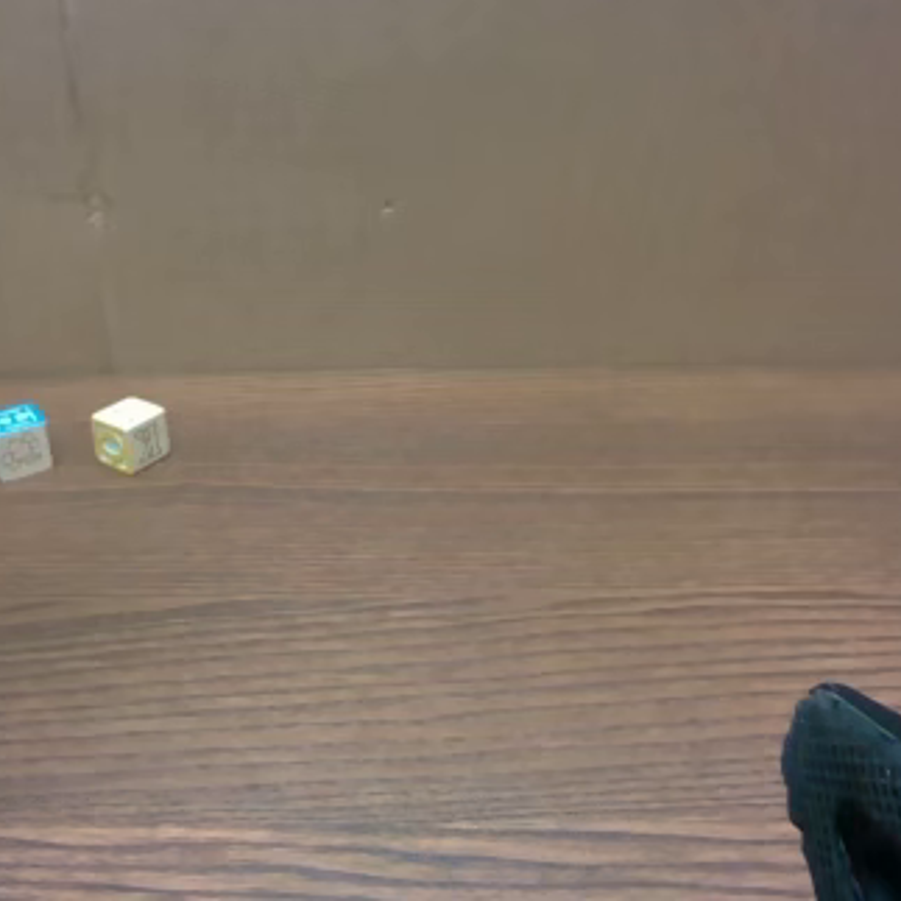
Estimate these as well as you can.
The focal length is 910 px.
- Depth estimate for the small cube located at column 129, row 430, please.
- Estimated at 50.1 centimetres.
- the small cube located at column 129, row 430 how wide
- I'd estimate 3.9 centimetres.
